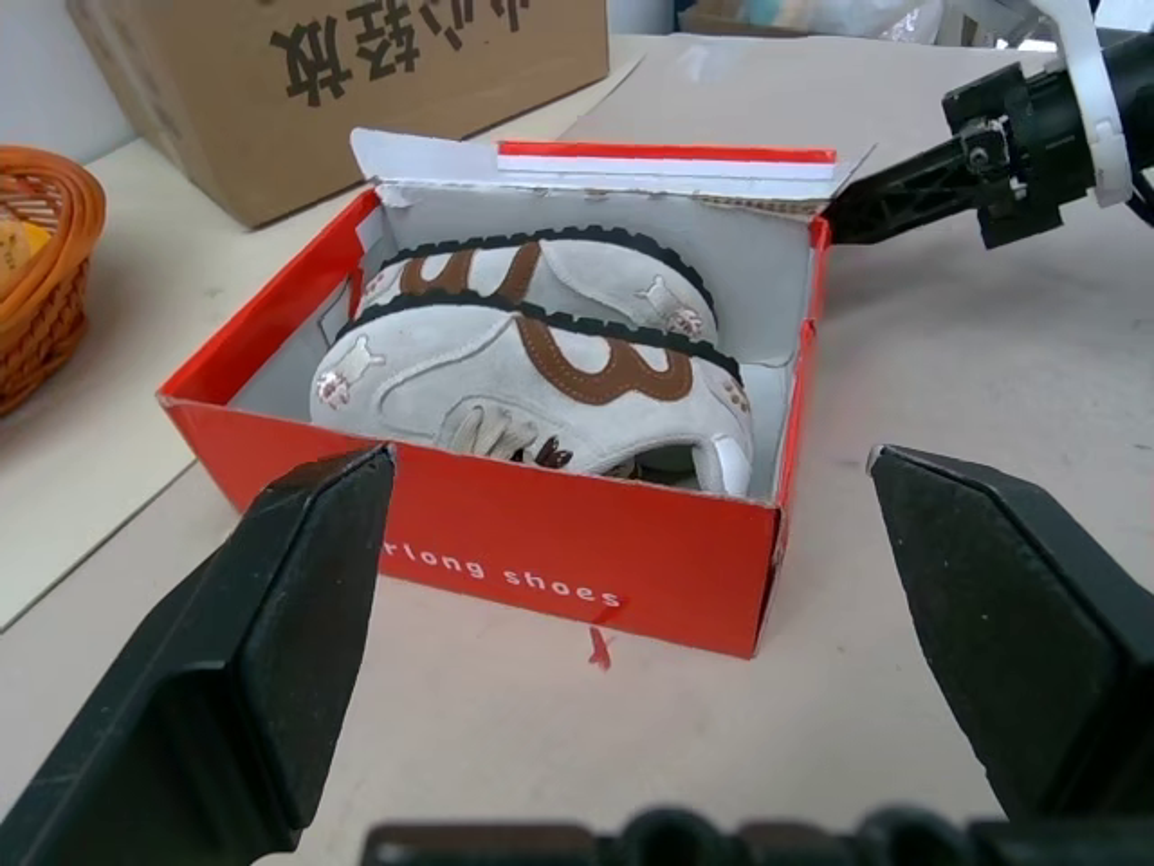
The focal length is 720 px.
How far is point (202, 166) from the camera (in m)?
0.46
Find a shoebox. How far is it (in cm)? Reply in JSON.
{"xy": [668, 563], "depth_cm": 20.8}
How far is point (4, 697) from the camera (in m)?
0.25
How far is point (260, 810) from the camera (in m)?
0.07
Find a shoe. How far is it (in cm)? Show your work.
Pixel: (471, 374)
Edge pixels: (331, 350), (750, 422)
Size in pixels = sqrt((750 - 331)**2 + (422 - 350)**2) = 425 px
True size ~ 14.8 cm
Depth = focal length * true size / size in pixels = 720 * 14.8 / 425 = 25.1 cm
